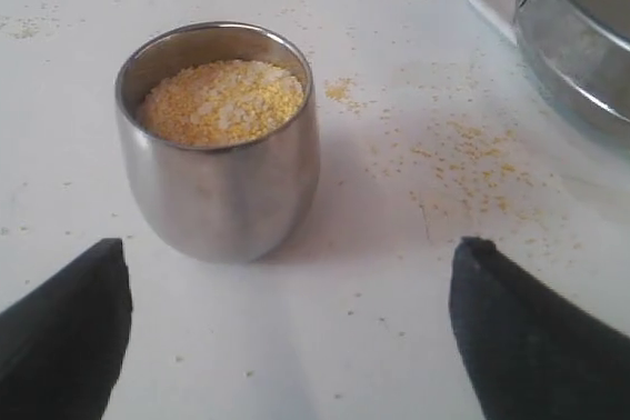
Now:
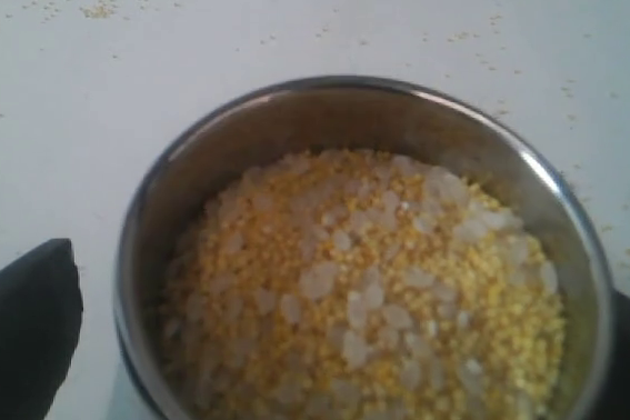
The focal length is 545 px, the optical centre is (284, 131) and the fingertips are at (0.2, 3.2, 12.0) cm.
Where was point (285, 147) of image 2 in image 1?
[179, 67]
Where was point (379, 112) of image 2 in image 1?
[221, 39]
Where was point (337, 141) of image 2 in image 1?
[204, 60]
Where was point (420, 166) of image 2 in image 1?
[246, 62]
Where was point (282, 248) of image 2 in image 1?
[187, 102]
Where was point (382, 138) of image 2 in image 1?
[226, 55]
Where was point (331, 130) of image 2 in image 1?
[200, 55]
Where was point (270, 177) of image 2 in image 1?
[174, 80]
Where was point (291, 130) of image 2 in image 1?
[180, 58]
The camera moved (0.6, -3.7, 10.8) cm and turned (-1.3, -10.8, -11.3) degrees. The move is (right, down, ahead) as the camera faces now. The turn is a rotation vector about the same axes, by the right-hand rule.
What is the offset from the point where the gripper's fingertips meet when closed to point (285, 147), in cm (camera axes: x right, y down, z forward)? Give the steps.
Same point in image 1: (179, 67)
Lens distortion: small
Without the rotation = (179, 67) rotated by (1.3, 10.8, 11.3) degrees = (298, 47)
Shift in y = 47 - 147 = -100 px
Pixels from centre = 47 - 131 = -84 px
Depth = (focal length * move down - pixels from centre * move ahead) / shift = (545 * (-3.7) - (-84) * 10.8) / (-100) = (-2016.5 - (-907.2)) / (-100) = -1109.3 / (-100) = 11.1 cm
Right of the camera = (x - centre x) * depth / focal length = (285 - 284) * 11.1 / 545 = 0.0 cm
Down from the camera = (y - centre y) * depth / focal length = (147 - 131) * 11.1 / 545 = 0.3 cm
Offset = (right, down, depth) - fingertips = (0.0, 0.3, 11.1) - (0.2, 3.2, 12.0) = (-0.2, -2.9, -0.9) cm
Between the fingers? no
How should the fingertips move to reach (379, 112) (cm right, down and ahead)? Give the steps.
Same point in image 1: (221, 39)
Lens distortion: small
Without the rotation = (221, 39) rotated by (1.3, 10.8, 11.3) degrees = (344, 26)
Shift in y = 26 - 112 = -86 px
Pixels from centre = 26 - 131 = -105 px
Depth = (focal length * move down - pixels from centre * move ahead) / shift = (545 * (-3.7) - (-105) * 10.8) / (-86) = (-2016.5 - (-1134)) / (-86) = -882.5 / (-86) = 10.3 cm
Right of the camera = (x - centre x) * depth / focal length = (379 - 284) * 10.3 / 545 = 1.8 cm
Down from the camera = (y - centre y) * depth / focal length = (112 - 131) * 10.3 / 545 = -0.4 cm
Offset = (right, down, depth) - fingertips = (1.8, -0.4, 10.3) - (0.2, 3.2, 12.0) = (1.6, -3.6, -1.7) cm
Between the fingers? no
